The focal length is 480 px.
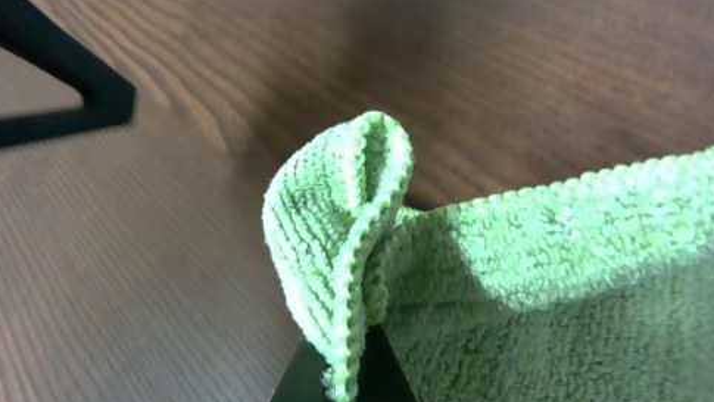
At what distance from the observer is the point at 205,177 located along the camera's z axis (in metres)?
0.263

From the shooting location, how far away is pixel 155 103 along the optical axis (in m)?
0.301

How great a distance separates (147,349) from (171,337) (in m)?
0.014

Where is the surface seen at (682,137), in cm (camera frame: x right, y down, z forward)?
(13.0, -2.5, 19.3)

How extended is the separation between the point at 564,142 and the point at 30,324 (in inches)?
11.61

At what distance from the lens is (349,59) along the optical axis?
26.3 cm

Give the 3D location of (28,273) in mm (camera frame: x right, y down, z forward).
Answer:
(-197, 43, 278)

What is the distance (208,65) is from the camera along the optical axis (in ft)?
0.981

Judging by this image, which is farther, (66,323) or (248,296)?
(66,323)

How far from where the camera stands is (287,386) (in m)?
0.068

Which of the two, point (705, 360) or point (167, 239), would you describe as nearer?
point (705, 360)

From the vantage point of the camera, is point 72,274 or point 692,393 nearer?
point 692,393

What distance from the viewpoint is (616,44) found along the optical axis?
0.715ft

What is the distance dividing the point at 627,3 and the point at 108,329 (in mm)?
302

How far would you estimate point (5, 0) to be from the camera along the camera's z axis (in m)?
0.125

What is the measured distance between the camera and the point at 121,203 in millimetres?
275

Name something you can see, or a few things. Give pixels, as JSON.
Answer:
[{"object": "cloth", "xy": [564, 309]}]

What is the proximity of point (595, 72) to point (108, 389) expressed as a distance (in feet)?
0.898
